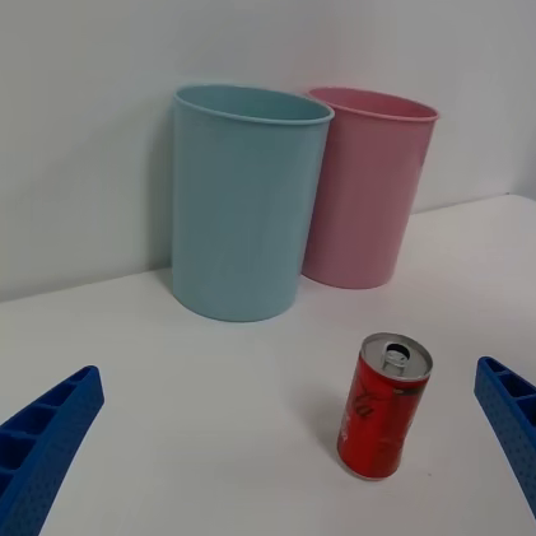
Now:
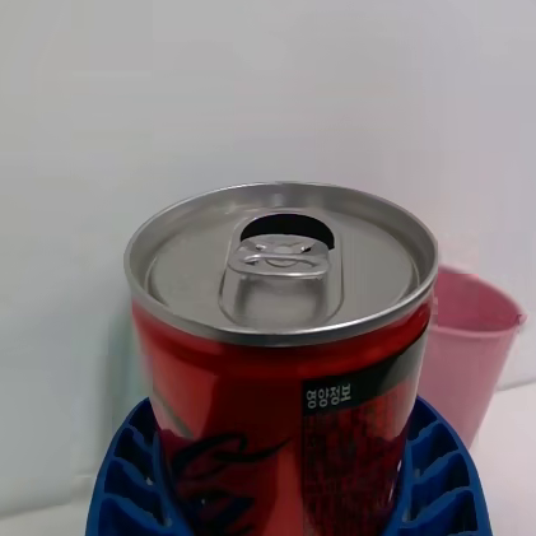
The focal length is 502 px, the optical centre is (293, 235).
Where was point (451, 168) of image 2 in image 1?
[389, 10]
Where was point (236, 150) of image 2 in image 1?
out of view
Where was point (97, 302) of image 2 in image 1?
[144, 113]
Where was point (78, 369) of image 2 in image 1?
[134, 166]
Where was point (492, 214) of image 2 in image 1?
[422, 50]
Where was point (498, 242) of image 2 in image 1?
[428, 74]
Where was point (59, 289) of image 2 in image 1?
[118, 102]
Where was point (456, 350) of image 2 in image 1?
[397, 126]
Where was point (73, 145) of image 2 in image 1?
out of view
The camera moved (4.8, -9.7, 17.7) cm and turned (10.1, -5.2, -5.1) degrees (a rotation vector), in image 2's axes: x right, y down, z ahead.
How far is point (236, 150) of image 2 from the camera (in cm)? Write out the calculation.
Same point in image 1: out of view, so can't triangulate
Depth ~ 39.3 cm
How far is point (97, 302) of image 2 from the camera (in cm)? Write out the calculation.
Same point in image 1: (144, 113)
Lens distortion: small
With the camera's turn undone = (144, 113) rotated by (-10.1, 5.2, 5.1) degrees = (203, 195)
Shift in y = 195 - 302 = -107 px
Pixels from centre = 195 - 235 = -40 px
Depth = (focal length * move down - pixels from centre * move ahead) / shift = (502 * (-9.7) - (-40) * 17.7) / (-107) = (-4869.4 - (-708)) / (-107) = -4161.4 / (-107) = 38.9 cm
